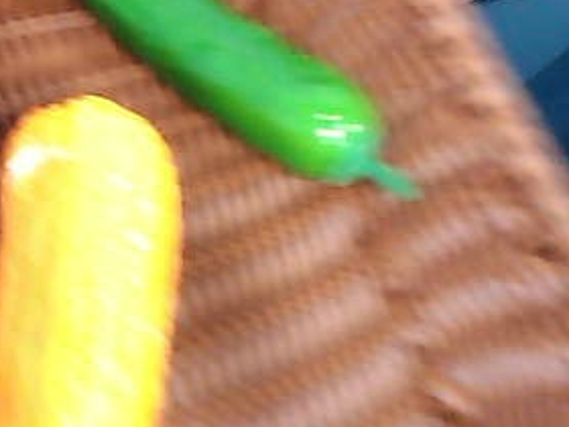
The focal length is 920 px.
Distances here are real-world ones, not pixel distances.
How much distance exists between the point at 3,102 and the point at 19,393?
0.106 metres

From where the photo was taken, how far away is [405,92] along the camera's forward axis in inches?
11.00

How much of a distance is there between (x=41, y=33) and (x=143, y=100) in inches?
1.57

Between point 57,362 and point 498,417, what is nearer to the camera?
point 57,362

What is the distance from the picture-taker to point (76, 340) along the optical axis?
0.215 m

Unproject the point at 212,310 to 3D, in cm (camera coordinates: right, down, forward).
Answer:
(-2.2, 2.9, 27.7)

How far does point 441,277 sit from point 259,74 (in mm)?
80

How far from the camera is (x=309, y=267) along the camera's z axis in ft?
0.950

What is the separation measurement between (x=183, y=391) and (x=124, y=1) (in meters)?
0.120

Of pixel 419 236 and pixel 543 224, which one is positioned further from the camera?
pixel 419 236

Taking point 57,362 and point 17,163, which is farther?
point 17,163

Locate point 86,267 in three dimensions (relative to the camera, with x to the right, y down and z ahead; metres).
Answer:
(-0.048, 0.013, 0.221)

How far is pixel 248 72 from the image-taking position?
0.274 m

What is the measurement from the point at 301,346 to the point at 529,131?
8.9 cm

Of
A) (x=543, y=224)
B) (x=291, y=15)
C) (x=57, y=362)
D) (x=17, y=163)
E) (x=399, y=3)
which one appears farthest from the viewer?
(x=291, y=15)

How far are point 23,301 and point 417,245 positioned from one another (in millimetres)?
120

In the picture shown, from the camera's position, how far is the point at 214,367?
271 millimetres

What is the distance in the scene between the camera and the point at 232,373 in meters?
0.272

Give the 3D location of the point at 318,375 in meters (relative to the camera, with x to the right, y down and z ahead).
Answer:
(0.010, 0.049, 0.278)

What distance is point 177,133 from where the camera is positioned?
0.294 metres

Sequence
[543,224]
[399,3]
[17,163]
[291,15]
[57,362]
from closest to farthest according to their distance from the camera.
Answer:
[57,362] < [17,163] < [543,224] < [399,3] < [291,15]

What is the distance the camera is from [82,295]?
0.718 feet

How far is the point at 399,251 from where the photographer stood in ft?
0.935
